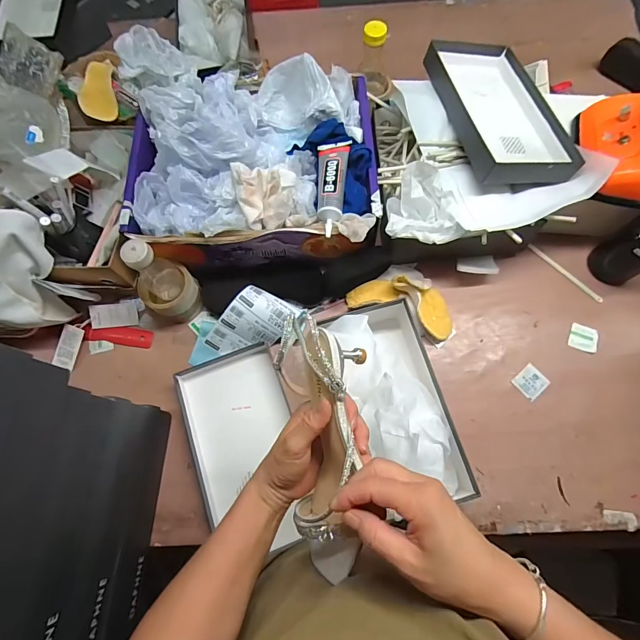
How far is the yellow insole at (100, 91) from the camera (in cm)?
70.9
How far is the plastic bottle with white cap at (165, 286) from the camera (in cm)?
60.1
